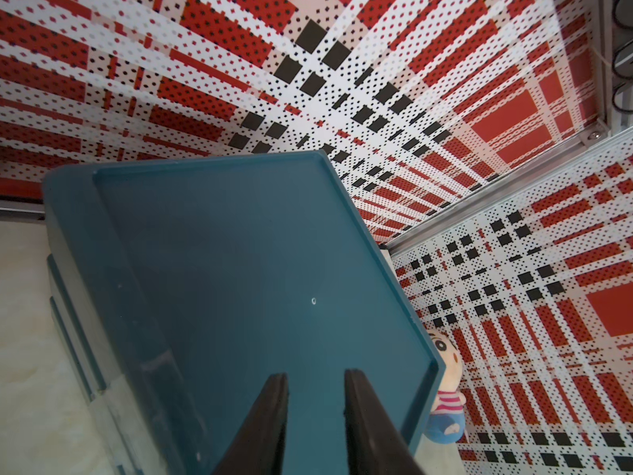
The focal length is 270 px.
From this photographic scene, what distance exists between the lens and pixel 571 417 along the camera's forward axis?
47.8 cm

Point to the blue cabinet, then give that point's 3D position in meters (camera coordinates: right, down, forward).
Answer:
(239, 267), at (-0.041, 0.015, 0.138)

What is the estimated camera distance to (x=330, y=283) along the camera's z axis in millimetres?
178

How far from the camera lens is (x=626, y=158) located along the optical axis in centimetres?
44.6

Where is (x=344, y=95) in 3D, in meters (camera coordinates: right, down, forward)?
(0.030, -0.142, 0.283)

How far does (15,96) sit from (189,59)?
13.9 centimetres

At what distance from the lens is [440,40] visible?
25.2 cm

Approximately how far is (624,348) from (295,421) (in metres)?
0.603

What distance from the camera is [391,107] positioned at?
0.316 m

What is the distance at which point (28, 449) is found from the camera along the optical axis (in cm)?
20.5

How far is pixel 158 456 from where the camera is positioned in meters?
0.090

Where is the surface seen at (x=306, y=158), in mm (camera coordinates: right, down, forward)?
(-9, -61, 216)

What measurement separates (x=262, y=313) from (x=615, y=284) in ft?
2.001

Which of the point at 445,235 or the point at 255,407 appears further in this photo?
the point at 445,235

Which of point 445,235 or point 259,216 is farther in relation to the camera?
point 445,235

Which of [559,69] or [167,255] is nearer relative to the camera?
[167,255]

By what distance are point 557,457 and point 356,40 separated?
711 mm

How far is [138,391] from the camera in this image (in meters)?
0.091
